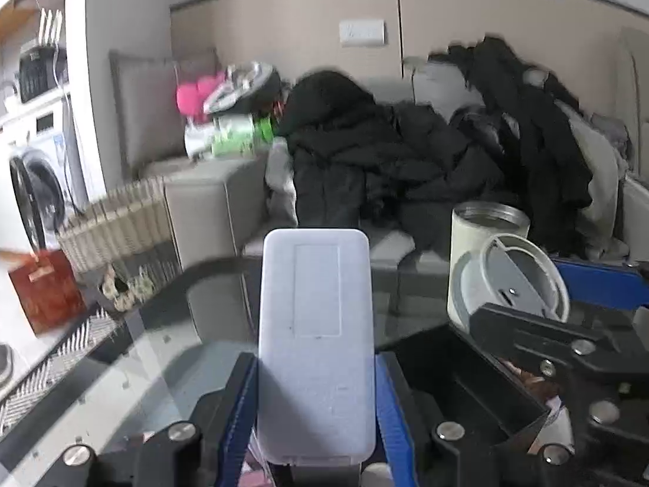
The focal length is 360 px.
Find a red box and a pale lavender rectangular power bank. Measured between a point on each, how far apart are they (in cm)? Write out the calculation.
Red box: at (46, 290), depth ≈ 107.6 cm
Pale lavender rectangular power bank: at (315, 349), depth ≈ 11.9 cm
Gap in the image plane ≈ 101.4 cm
Depth gap = 107.6 - 11.9 = 95.7 cm
Straight-line distance = √(gap in the image plane² + depth gap²) = √(101.4² + 95.7²) = 139.4 cm
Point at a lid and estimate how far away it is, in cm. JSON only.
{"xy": [515, 284], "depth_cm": 12.3}
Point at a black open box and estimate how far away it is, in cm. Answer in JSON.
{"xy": [491, 396], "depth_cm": 24.2}
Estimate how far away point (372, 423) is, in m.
0.11
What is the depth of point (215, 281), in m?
0.55
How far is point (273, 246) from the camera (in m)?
0.13
